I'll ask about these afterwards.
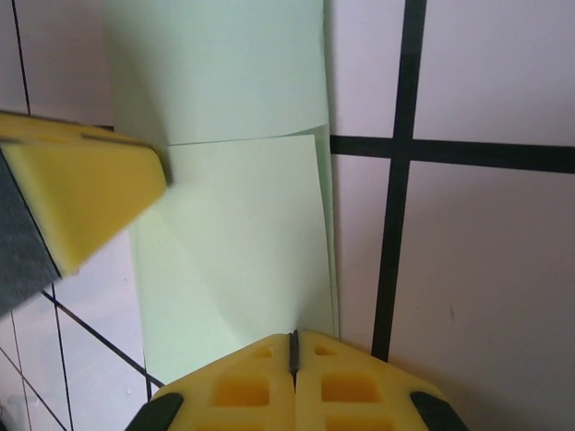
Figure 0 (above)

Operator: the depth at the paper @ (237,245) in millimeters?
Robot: about 104 mm
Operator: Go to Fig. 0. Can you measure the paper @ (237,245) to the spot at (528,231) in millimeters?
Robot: about 70 mm
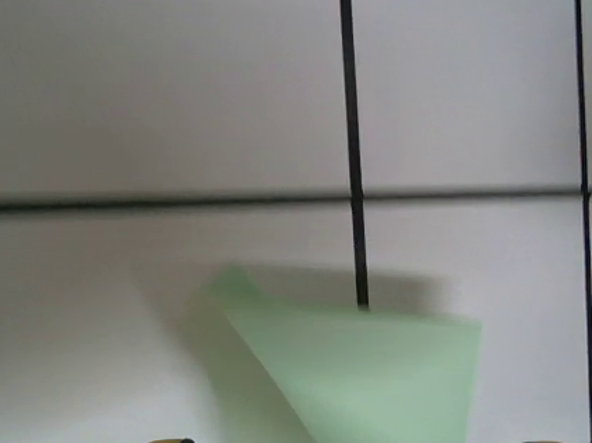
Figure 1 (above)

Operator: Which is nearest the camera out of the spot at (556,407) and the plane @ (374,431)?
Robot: the plane @ (374,431)
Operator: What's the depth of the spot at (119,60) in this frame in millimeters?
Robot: about 140 mm
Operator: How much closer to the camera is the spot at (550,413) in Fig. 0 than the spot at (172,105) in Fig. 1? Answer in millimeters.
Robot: 82 mm
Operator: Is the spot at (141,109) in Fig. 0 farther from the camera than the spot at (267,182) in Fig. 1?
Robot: no
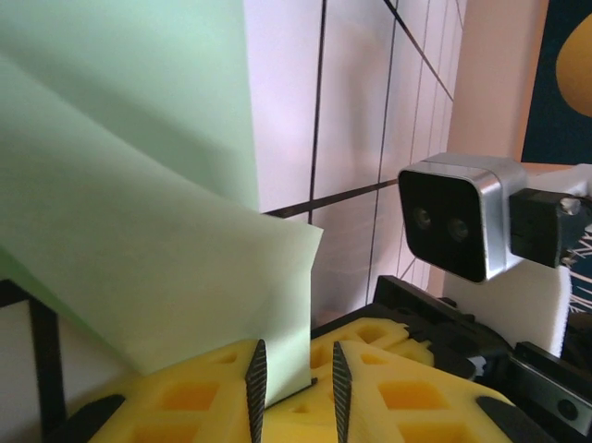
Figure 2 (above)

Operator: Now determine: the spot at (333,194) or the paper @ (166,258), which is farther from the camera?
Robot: the spot at (333,194)
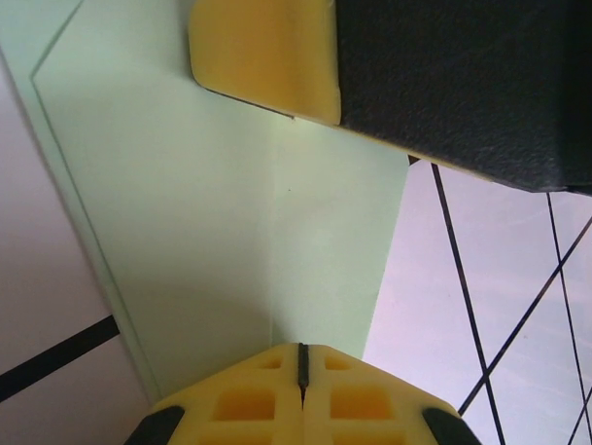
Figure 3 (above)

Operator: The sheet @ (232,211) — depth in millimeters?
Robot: about 88 mm
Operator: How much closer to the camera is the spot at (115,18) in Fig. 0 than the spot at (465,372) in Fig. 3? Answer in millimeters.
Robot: 28 mm
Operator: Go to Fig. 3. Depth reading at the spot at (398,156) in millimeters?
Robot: about 126 mm
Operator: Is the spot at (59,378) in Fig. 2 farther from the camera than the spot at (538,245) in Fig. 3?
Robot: no
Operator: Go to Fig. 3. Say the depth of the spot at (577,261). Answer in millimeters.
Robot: about 237 mm
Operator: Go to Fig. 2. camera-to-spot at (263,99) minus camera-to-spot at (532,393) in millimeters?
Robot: about -23 mm
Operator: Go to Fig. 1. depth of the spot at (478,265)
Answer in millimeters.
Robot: about 180 mm
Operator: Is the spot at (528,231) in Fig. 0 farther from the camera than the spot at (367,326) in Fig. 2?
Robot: no
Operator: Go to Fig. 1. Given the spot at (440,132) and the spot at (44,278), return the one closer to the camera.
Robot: the spot at (44,278)
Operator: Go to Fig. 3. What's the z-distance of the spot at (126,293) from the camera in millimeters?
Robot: about 74 mm
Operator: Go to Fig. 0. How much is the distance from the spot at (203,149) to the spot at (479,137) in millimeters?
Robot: about 73 mm
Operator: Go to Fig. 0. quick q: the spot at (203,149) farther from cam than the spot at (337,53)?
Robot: yes
